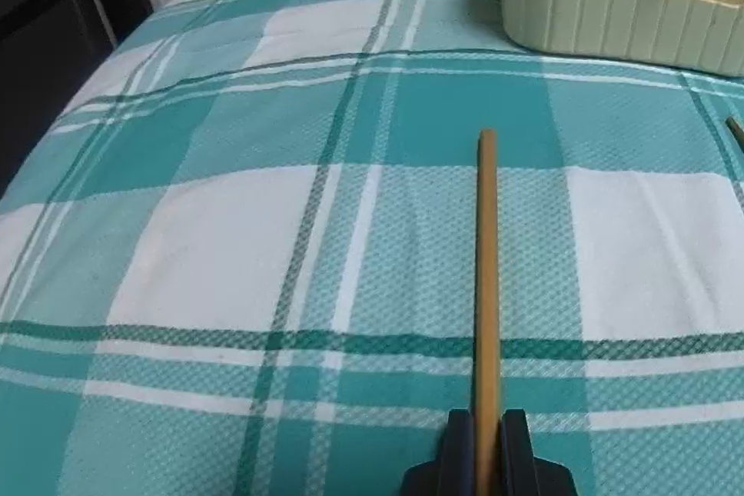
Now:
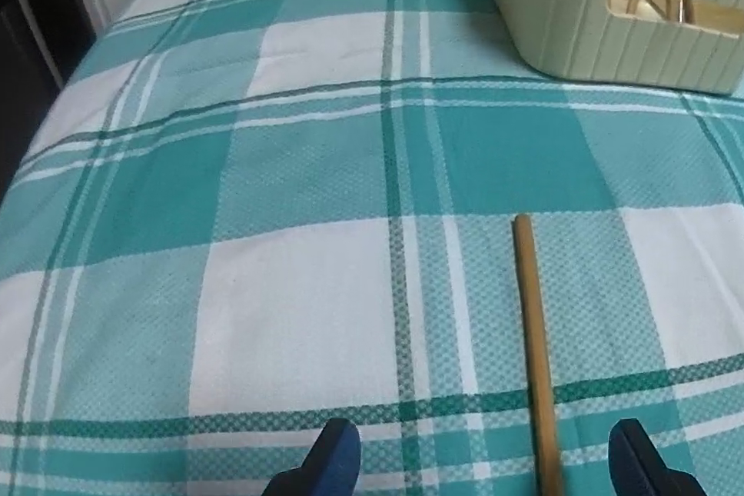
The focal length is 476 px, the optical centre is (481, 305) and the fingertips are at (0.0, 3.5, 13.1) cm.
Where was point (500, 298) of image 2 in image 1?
[402, 243]
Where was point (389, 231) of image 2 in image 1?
[315, 176]
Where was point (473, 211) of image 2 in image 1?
[403, 163]
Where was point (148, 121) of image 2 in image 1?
[159, 88]
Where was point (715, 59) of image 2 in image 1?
[716, 33]
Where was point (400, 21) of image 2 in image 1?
[396, 5]
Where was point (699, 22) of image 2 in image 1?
out of view
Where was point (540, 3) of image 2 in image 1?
out of view
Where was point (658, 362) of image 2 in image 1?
[571, 330]
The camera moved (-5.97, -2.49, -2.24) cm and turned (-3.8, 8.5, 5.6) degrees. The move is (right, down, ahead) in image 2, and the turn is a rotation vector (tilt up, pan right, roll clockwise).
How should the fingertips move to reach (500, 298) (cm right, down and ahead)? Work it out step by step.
Same point in image 1: (402, 243)
Lens distortion: small
Corrected for the turn = (402, 243) rotated by (3.8, -8.5, -5.6) degrees = (318, 220)
Parallax in x = 318 - 500 = -182 px
Pixels from centre = 318 - 481 = -163 px
Depth = (focal length * move right - pixels from centre * move ahead) / parallax = (476 * (-5.97) - (-163) * (-2.24)) / (-182) = (-2841.72 - 365.12) / (-182) = -3206.84 / (-182) = 17.6 cm
Right of the camera = (x - centre x) * depth / focal length = (500 - 481) * 17.6 / 476 = 0.7 cm
Down from the camera = (y - centre y) * depth / focal length = (298 - 305) * 17.6 / 476 = -0.3 cm
From the fingertips = (right, down, depth) - fingertips = (0.7, -0.3, 17.6) - (0.0, 3.5, 13.1) = (0.7, -3.8, 4.5) cm
Between the fingers? no
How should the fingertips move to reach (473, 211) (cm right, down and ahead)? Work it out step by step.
Same point in image 1: (403, 163)
Lens distortion: small
Corrected for the turn = (403, 163) rotated by (3.8, -8.5, -5.6) degrees = (309, 134)
Parallax in x = 309 - 473 = -164 px
Pixels from centre = 309 - 481 = -172 px
Depth = (focal length * move right - pixels from centre * move ahead) / parallax = (476 * (-5.97) - (-172) * (-2.24)) / (-164) = (-2841.72 - 385.28) / (-164) = -3227 / (-164) = 19.7 cm
Right of the camera = (x - centre x) * depth / focal length = (473 - 481) * 19.7 / 476 = -0.3 cm
Down from the camera = (y - centre y) * depth / focal length = (211 - 305) * 19.7 / 476 = -3.9 cm
From the fingertips = (right, down, depth) - fingertips = (-0.3, -3.9, 19.7) - (0.0, 3.5, 13.1) = (-0.3, -7.4, 6.6) cm
Between the fingers? no
